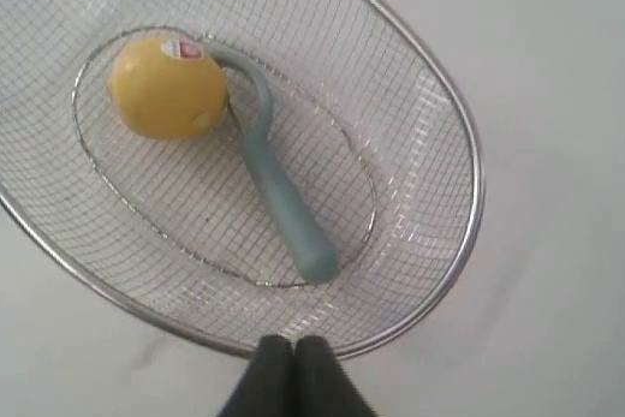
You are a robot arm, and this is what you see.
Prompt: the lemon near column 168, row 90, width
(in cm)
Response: 6.3 centimetres

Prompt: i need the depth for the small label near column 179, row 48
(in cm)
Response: 30.9 centimetres

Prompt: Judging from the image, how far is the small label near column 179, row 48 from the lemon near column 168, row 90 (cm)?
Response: 2.3 centimetres

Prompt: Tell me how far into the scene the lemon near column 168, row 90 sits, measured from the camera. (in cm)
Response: 30.8 centimetres

